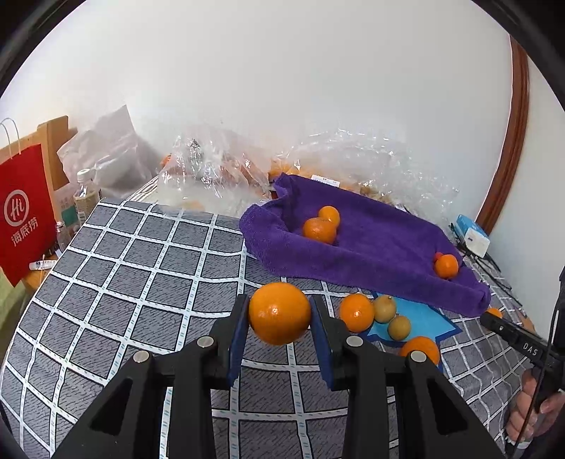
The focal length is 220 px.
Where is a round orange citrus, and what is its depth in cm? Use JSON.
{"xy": [279, 308], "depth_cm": 10.1}
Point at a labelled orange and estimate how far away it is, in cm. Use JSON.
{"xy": [418, 343], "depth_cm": 14.4}
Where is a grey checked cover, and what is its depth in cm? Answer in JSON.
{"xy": [148, 278], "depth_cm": 17.1}
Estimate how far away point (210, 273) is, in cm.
19.9
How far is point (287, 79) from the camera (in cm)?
37.8
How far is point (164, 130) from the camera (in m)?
0.44
